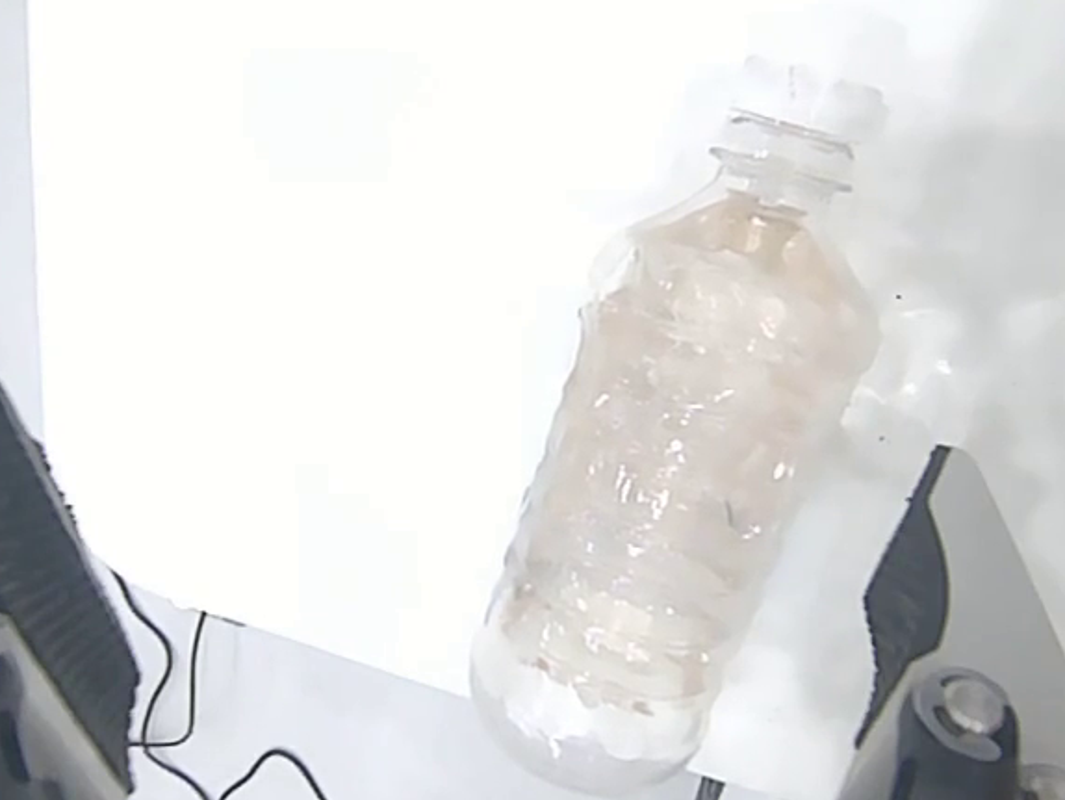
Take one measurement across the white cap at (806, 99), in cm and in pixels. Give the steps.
Actual span: about 3.6 cm
Endpoints: (739, 79), (882, 123)
Span in the image = sqrt((882 - 739)^2 + (123 - 79)^2) = 150 px
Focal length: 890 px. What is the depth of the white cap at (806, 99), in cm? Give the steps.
Distance = focal length * actual span / span in the image = 890 * 3.6 / 150 = 21.4 cm
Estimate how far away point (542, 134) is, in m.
0.239
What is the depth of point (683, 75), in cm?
22.4
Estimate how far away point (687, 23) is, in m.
0.219
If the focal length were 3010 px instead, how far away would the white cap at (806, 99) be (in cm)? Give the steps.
Distance = focal length * actual span / span in the image = 3010 * 3.6 / 150 = 72.2 cm
